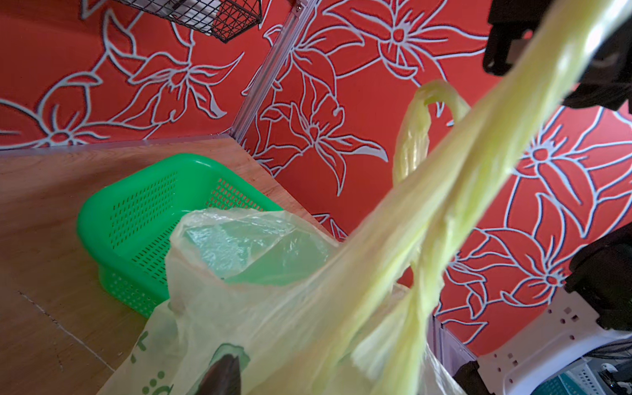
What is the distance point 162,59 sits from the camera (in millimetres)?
506

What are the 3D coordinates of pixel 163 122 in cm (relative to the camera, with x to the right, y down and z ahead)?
(-33.1, -15.1, 60.0)

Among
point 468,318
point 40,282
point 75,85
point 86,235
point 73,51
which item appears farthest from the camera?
point 468,318

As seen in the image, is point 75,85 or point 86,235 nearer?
point 86,235

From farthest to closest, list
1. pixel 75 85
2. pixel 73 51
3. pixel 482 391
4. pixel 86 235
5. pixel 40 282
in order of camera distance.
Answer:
1. pixel 482 391
2. pixel 75 85
3. pixel 73 51
4. pixel 40 282
5. pixel 86 235

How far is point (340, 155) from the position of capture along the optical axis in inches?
30.77

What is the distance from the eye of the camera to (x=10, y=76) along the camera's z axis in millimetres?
345

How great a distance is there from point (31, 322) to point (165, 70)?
0.428 m

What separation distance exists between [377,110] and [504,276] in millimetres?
496

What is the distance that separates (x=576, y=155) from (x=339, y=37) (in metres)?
0.572

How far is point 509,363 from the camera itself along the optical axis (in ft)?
1.367

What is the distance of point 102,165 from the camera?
1.488 feet

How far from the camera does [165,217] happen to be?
1.445 feet

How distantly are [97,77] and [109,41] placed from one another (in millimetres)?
57

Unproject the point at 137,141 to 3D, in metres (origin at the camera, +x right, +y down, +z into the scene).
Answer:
(-0.366, -0.106, 0.565)

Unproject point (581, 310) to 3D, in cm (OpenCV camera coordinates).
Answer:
(33.4, 13.5, 35.8)

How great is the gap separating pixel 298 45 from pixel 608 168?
0.731 meters

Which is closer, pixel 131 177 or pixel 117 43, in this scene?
pixel 131 177

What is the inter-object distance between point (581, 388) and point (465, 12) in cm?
98.4

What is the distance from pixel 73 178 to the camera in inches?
15.93

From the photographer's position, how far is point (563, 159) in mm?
604

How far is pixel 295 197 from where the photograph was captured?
2.812 ft

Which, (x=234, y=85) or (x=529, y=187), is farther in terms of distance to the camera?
(x=234, y=85)
